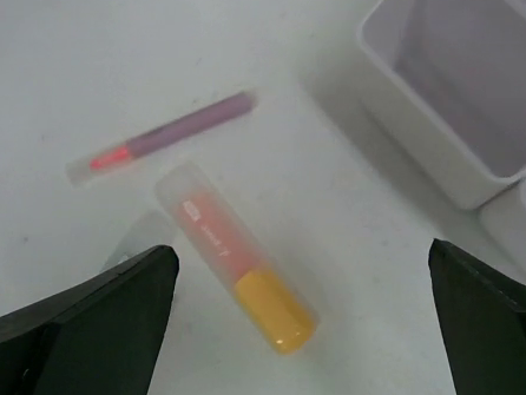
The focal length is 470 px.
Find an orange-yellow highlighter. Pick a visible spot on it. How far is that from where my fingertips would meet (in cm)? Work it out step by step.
Where the fingertips would meet: pixel (302, 253), depth ≈ 14.9 cm
Orange-yellow highlighter: pixel (210, 224), depth ≈ 25.1 cm
Ahead = object depth − fingertip depth = 25.1 − 14.9 = 10.2 cm
Right of the fingertips ≈ -5.3 cm
Down from the fingertips ≈ -0.2 cm
Straight-line distance = √(ahead² + right² + down²) = √(10.2² + (-5.3)² + (-0.2)²) = 11.5 cm
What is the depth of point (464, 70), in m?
0.231
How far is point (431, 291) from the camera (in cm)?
24.4
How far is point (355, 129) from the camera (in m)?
0.267
